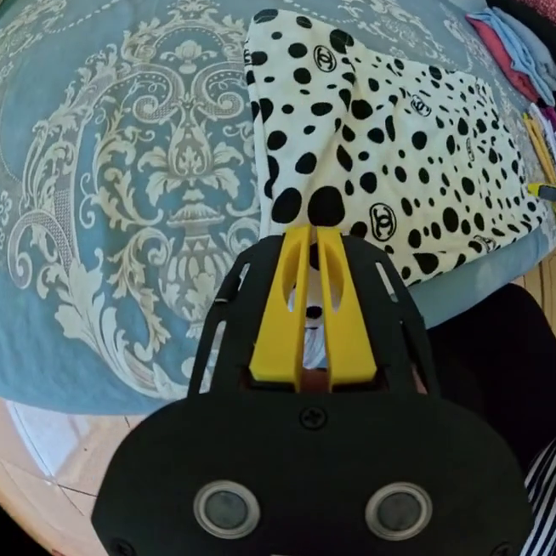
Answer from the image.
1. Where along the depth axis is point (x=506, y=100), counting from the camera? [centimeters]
Looks like 37.1 cm.
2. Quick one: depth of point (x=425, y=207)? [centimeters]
The depth is 25.7 cm.
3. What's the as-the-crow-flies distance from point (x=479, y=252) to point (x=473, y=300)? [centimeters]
Around 7.8 cm.
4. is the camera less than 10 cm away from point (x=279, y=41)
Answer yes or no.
no
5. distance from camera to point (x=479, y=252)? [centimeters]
I'd estimate 25.7 cm.
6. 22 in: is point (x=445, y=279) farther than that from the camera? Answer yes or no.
no
